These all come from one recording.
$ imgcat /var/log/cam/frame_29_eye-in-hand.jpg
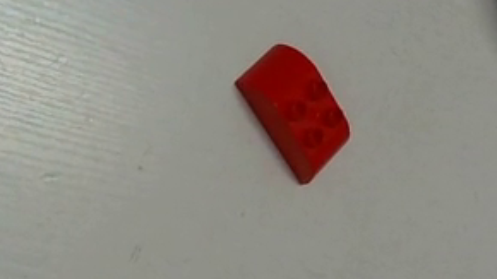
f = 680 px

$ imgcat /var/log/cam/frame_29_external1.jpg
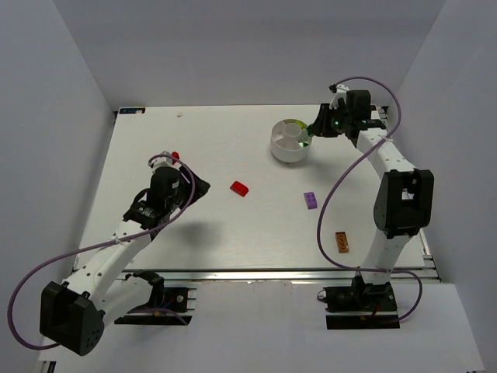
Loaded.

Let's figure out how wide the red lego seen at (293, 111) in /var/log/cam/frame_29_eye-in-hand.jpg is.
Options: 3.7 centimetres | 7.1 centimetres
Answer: 3.7 centimetres
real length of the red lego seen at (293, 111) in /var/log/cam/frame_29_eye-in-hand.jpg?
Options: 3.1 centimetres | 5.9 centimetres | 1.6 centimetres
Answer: 5.9 centimetres
